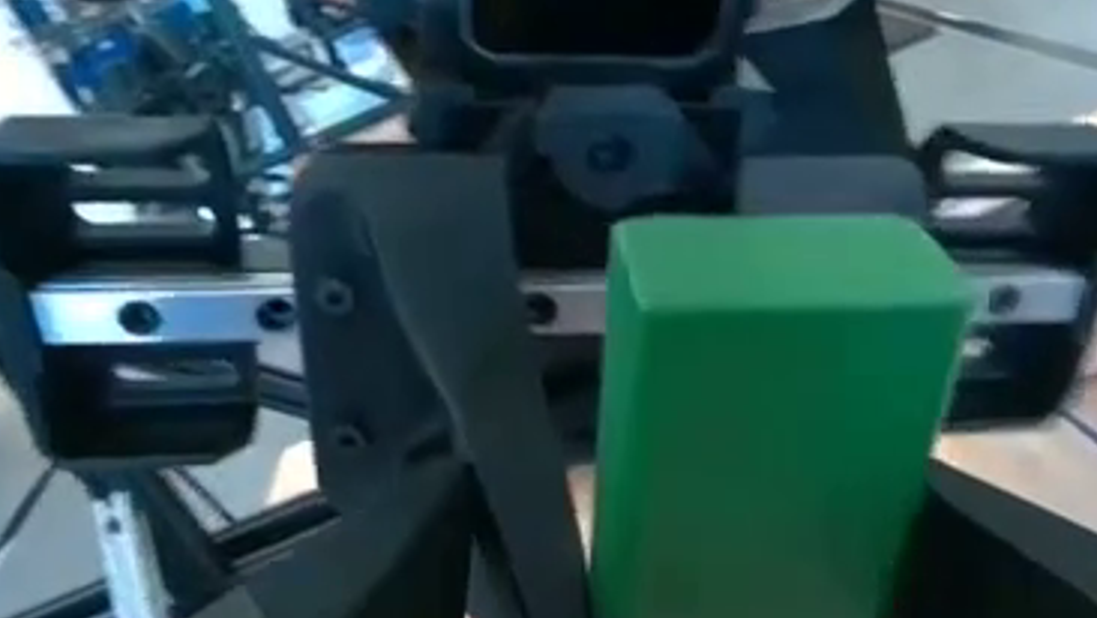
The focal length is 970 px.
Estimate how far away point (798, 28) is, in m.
2.328
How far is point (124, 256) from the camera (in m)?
0.156
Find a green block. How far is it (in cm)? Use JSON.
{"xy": [780, 316], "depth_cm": 7.7}
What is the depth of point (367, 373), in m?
0.138
